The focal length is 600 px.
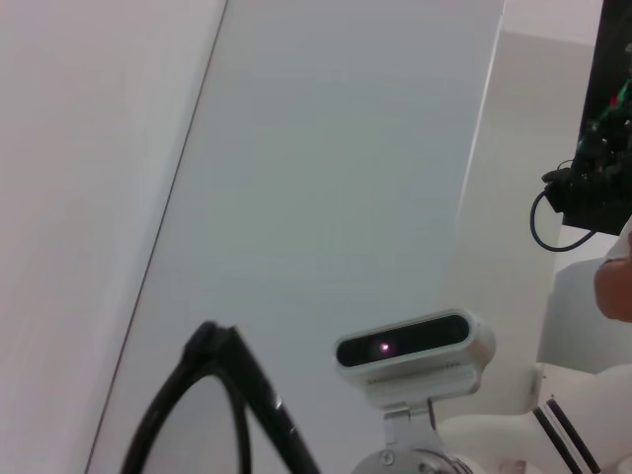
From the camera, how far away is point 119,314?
77.6cm

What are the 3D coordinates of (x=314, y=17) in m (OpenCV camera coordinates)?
(0.007, -0.315, 0.853)

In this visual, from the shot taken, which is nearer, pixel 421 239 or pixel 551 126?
pixel 421 239

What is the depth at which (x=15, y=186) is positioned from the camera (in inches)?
21.14

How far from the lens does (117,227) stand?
720 mm

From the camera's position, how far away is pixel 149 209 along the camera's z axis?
789 millimetres

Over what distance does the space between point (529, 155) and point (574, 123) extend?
0.160 metres

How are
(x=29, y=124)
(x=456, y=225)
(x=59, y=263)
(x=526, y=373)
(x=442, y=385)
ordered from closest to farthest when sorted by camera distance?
(x=442, y=385) < (x=29, y=124) < (x=59, y=263) < (x=456, y=225) < (x=526, y=373)

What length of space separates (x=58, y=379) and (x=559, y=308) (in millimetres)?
2428

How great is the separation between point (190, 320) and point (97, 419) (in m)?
0.170

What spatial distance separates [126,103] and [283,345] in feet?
1.152

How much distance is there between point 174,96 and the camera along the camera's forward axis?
79.0 cm

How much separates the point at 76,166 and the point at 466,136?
48.5 cm

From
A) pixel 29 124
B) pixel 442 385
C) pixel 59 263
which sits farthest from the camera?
pixel 59 263

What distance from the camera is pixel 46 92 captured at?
555 mm

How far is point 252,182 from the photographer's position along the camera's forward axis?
0.821 m

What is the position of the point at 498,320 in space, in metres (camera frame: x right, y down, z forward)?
(0.553, 0.236, 1.772)

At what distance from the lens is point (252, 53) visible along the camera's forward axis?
85.4 centimetres

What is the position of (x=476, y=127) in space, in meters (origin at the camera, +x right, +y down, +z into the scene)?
(0.223, -0.150, 0.806)

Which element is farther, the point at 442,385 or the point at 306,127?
the point at 306,127

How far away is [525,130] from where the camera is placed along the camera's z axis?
1855 mm

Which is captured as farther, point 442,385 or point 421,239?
point 421,239

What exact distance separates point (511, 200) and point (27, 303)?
1.539 metres
